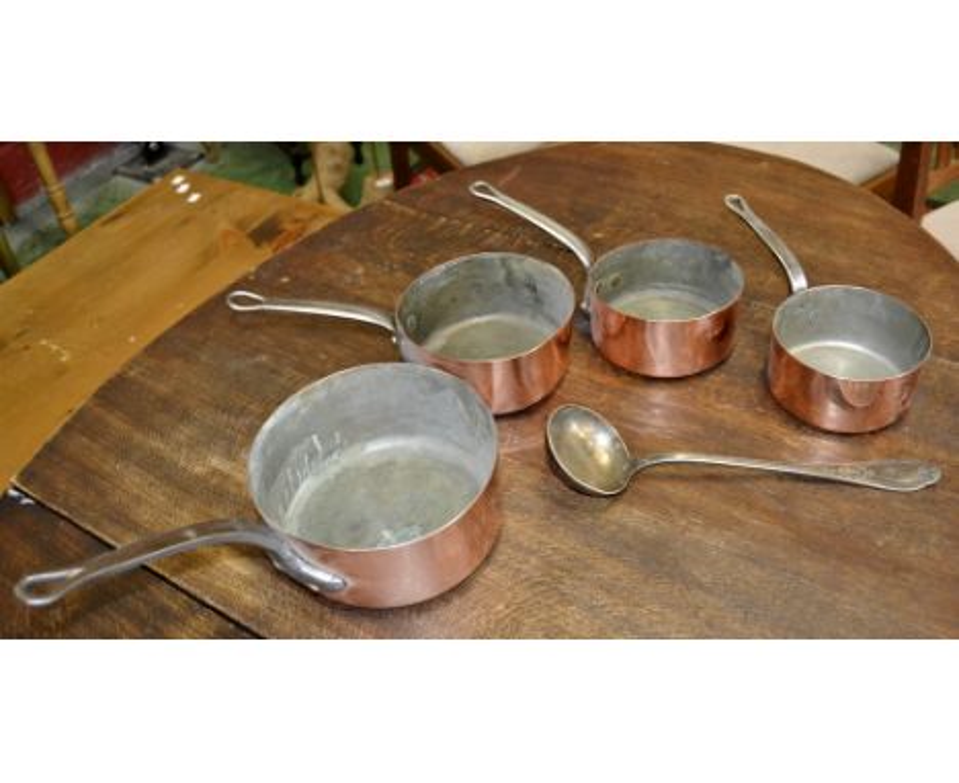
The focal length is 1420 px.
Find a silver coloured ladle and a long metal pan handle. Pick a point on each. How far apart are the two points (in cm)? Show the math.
Silver coloured ladle: at (617, 464), depth ≈ 110.6 cm
Long metal pan handle: at (167, 548), depth ≈ 97.5 cm
Offset across the image ≈ 32.6 cm
Depth offset = 110.6 - 97.5 = 13.1 cm
Total distance = sqrt(offset across the image^2 + depth offset^2) = sqrt(32.6^2 + 13.1^2) = 35.1 cm
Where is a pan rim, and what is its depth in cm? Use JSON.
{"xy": [394, 546], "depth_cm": 95.7}
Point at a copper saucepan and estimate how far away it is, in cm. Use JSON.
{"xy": [351, 490], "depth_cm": 111.6}
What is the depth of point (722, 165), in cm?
147.8
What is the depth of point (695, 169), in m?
1.476
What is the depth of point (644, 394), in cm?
117.7
